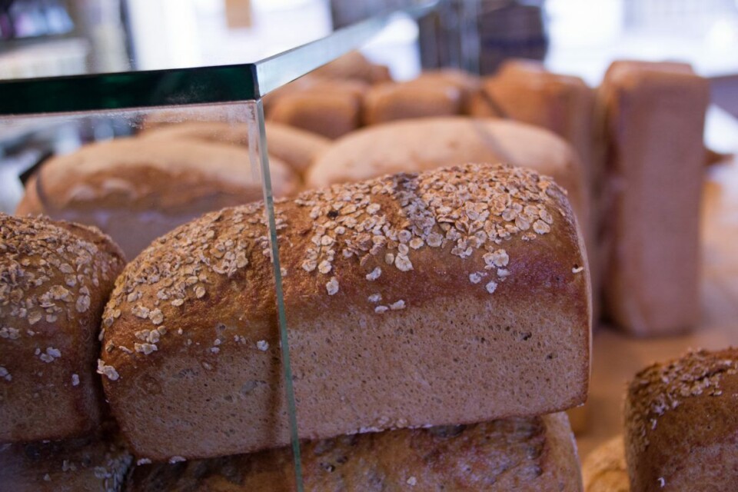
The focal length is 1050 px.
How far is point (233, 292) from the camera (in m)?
0.506
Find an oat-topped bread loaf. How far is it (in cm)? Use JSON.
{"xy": [354, 314], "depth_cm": 50.4}
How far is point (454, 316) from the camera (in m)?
0.510
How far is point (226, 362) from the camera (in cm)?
50.6
